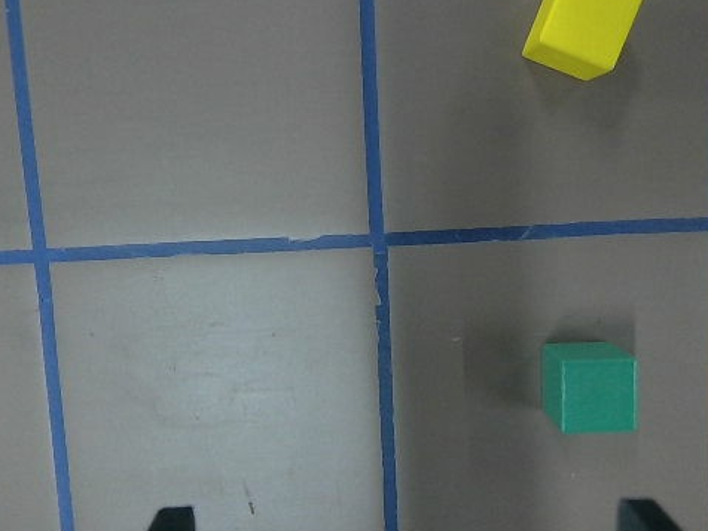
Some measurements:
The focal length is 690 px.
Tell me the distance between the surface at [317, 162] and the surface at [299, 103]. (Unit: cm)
4.2 cm
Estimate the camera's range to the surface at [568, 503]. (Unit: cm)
50.4 cm
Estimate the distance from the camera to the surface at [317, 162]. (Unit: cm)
47.5 cm
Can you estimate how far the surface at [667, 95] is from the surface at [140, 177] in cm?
36.4 cm
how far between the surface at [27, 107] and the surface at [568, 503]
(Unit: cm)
47.5 cm
